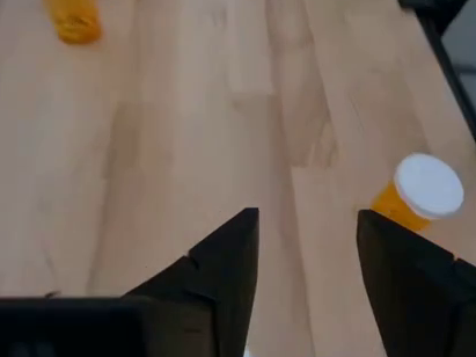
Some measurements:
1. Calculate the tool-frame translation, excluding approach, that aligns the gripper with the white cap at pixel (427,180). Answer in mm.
87 mm to the right, then 38 mm down
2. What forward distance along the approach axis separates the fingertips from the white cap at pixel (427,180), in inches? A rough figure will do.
5 in
